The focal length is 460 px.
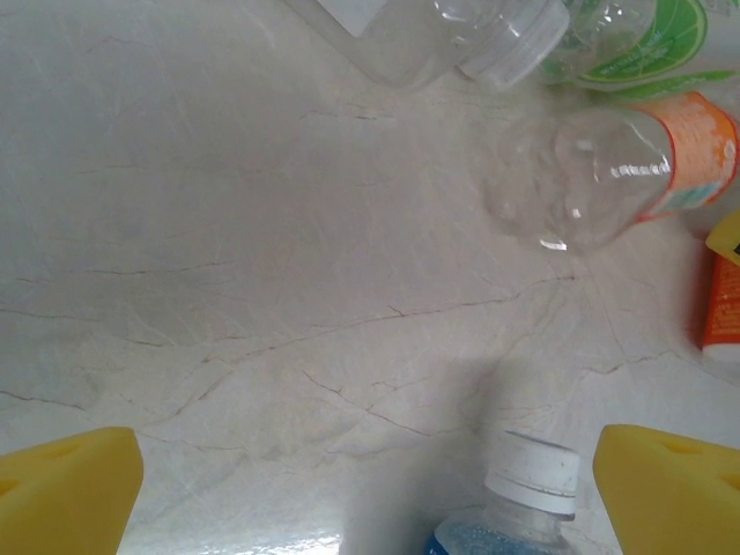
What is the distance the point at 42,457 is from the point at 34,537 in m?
0.01

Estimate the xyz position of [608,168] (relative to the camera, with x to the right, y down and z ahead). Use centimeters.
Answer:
(9.7, -4.4, 17.7)

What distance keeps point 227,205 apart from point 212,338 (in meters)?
0.05

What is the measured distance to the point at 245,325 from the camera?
158mm

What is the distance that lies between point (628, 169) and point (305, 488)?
0.17 m

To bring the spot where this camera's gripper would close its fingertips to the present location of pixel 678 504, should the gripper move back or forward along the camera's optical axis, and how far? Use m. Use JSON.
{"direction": "back", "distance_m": 0.023}

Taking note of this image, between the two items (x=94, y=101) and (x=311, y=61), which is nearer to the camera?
(x=94, y=101)

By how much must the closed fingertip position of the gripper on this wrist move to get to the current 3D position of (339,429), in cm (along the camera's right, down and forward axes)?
(-1.0, 2.1, 7.7)

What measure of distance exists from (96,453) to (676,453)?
0.326 ft

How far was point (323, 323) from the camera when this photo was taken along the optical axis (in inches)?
6.66

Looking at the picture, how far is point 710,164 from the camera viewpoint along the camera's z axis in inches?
6.81

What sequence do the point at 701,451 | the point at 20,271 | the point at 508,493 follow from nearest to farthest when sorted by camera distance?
1. the point at 701,451
2. the point at 20,271
3. the point at 508,493

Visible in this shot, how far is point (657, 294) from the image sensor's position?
9.64 inches

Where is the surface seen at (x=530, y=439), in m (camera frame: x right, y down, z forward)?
(0.059, 0.057, 0.159)

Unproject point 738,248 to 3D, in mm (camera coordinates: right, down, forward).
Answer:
(184, -15, 220)

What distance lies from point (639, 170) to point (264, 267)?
0.483 feet

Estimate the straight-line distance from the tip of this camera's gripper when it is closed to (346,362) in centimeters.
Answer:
8.0

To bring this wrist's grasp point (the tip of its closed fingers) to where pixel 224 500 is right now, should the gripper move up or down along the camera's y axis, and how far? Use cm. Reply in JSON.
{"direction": "down", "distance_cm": 3.9}

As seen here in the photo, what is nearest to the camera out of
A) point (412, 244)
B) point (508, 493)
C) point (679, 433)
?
point (508, 493)

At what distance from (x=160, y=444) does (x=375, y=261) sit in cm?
9.8

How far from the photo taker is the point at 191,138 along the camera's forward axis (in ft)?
0.50

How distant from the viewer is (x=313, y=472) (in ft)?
0.54

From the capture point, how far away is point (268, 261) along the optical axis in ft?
0.53

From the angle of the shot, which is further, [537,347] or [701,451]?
[537,347]

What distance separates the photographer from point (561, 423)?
0.21m

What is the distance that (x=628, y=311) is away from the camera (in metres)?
0.23

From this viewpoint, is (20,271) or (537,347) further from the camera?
(537,347)
